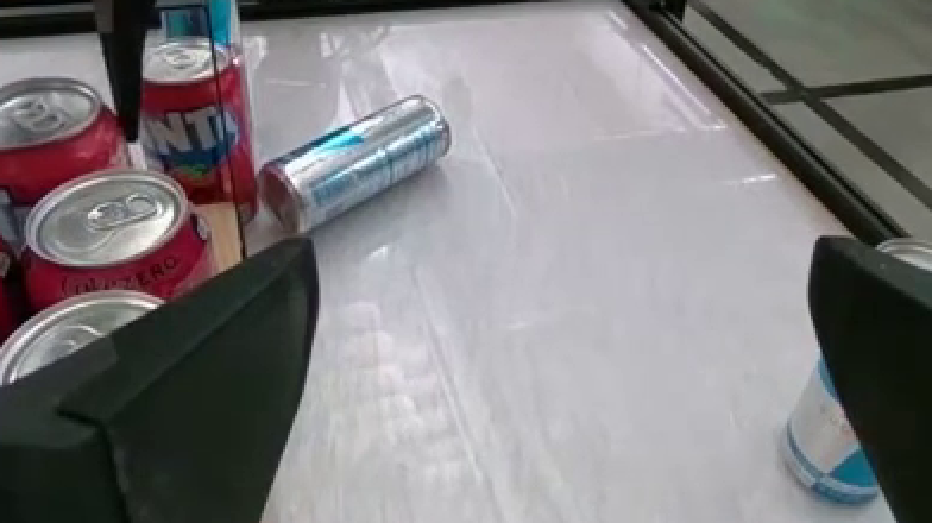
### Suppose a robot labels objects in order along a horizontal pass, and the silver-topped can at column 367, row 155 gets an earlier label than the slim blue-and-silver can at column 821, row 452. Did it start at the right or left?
left

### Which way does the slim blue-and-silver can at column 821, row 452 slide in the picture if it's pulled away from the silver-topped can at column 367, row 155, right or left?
right

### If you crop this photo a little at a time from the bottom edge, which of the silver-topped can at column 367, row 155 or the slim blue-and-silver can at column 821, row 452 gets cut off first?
the slim blue-and-silver can

